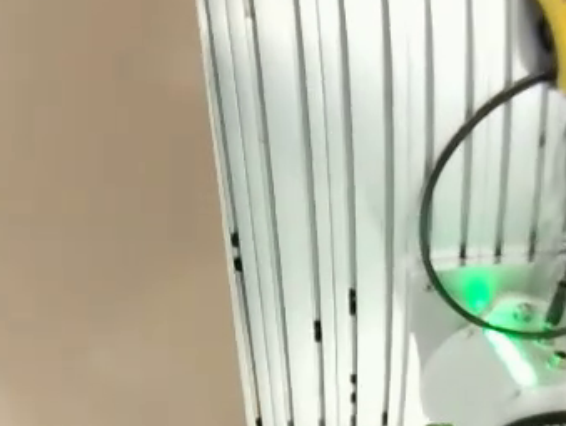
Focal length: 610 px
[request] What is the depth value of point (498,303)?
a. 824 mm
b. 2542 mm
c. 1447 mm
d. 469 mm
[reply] d. 469 mm
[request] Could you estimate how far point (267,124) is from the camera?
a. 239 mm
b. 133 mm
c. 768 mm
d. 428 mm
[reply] d. 428 mm
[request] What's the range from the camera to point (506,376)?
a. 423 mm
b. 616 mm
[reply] a. 423 mm
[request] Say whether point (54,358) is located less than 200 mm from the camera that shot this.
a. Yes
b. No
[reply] b. No
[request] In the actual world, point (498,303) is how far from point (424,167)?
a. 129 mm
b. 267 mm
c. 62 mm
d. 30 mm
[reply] a. 129 mm
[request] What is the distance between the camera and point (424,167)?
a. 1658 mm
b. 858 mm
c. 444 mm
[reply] c. 444 mm
